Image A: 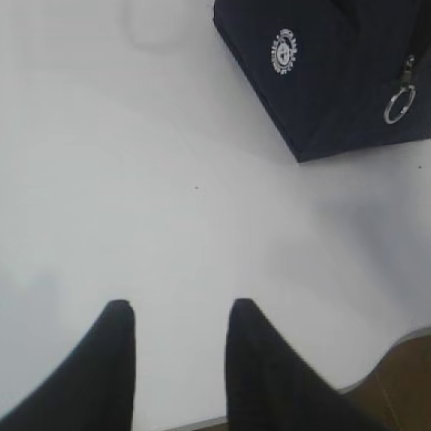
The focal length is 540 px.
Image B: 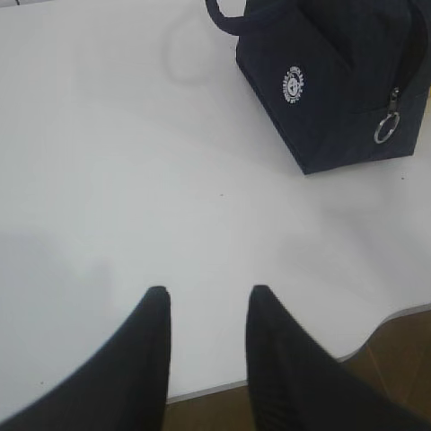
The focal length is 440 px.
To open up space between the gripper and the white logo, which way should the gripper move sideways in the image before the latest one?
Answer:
Left.
